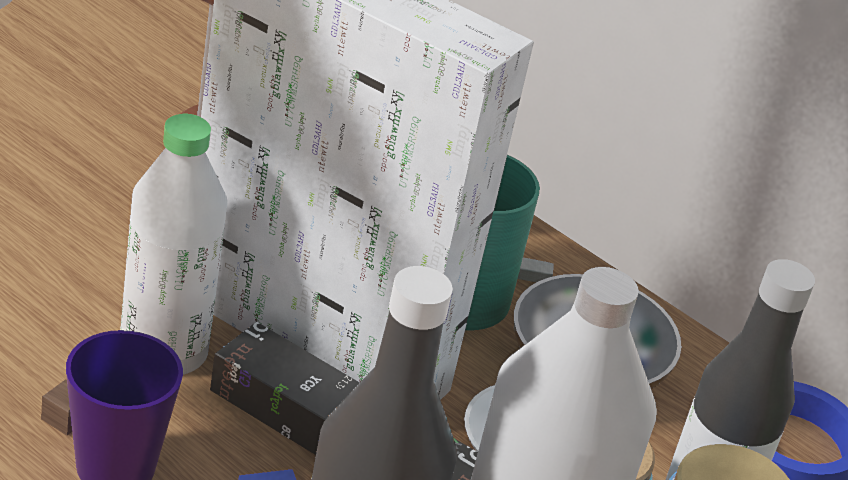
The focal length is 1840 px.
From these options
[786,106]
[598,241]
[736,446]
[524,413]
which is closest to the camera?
[524,413]

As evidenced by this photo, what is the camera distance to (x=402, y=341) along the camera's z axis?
3.094ft

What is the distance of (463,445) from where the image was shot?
1.23 m

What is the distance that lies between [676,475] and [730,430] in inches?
3.40

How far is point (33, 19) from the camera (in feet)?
5.30

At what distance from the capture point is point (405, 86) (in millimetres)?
1147

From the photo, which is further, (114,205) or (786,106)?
(786,106)

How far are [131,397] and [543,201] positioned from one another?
2.846 ft

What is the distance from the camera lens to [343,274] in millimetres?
1254

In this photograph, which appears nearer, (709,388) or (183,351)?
(709,388)

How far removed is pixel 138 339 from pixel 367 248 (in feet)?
0.53

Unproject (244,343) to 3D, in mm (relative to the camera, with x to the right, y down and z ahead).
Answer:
(-124, 72, 1277)

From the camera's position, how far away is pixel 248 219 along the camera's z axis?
1281 millimetres

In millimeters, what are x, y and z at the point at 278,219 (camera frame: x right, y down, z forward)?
(-100, -14, 1265)

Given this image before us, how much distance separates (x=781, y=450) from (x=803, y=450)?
17 mm

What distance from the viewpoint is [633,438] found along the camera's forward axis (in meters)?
0.97

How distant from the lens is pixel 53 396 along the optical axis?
4.015ft
